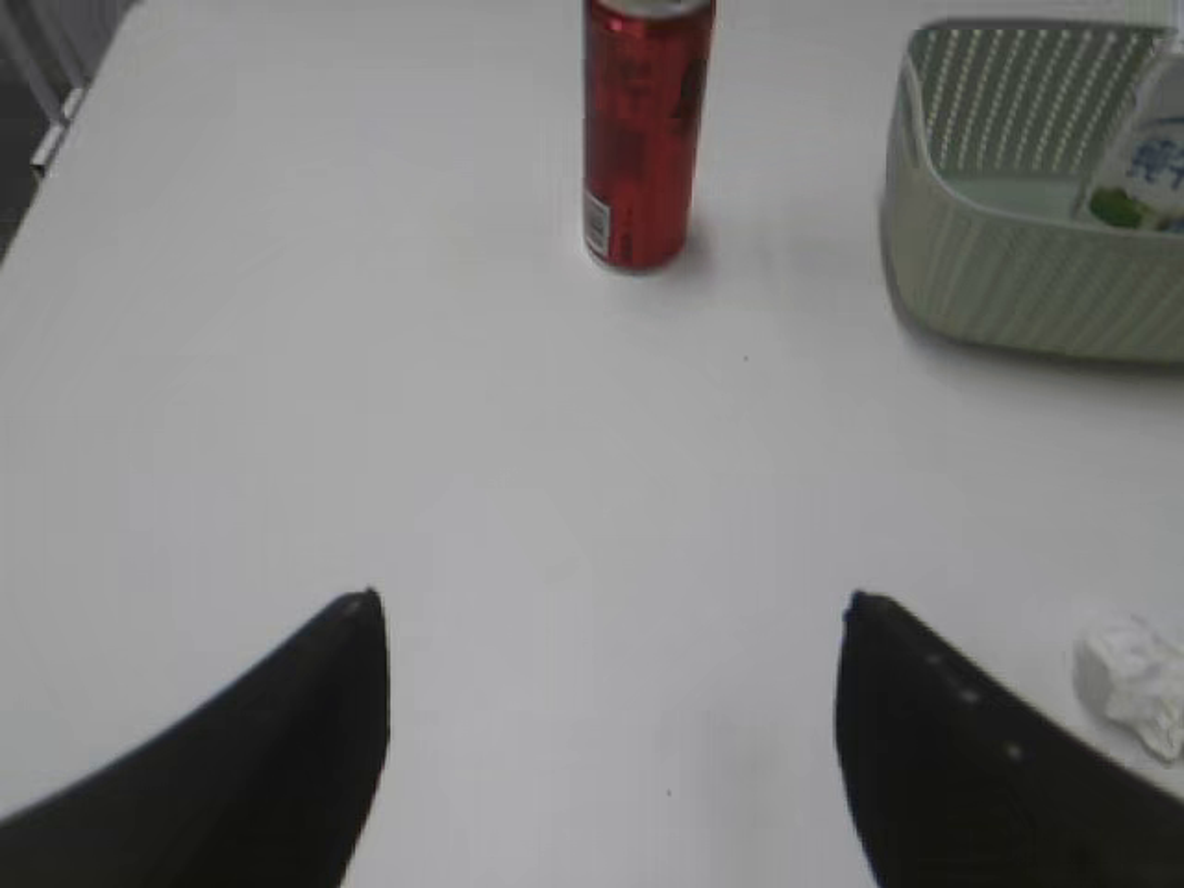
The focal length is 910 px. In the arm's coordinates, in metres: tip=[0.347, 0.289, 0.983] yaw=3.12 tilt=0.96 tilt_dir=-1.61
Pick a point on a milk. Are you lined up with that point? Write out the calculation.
Milk: at (1142, 167)
Where the gripper would land if lowered straight down: below the image
Offset right in the image ≈ 0.265 m
Offset up in the image ≈ 0.317 m
Image right, in the arm's axes = (cos(yaw), sin(yaw)) = (cos(3.12), sin(3.12)) = (-1.000, 0.022)
Image up, in the arm's axes = (-sin(yaw), cos(yaw)) = (-0.022, -1.000)
Move = offset right × image right + offset up × image up = 0.265 × (-1.000, 0.022) + 0.317 × (-0.022, -1.000) = (-0.272, -0.311) m
New position = tip + move = (0.347, 0.289) + (-0.272, -0.311) = (0.075, -0.022) m
Length of the move = √((-0.272)² + (-0.311)²) = 0.413 m
Lined up (within 0.02 m)? 0.413 ≥ 0.02, so no
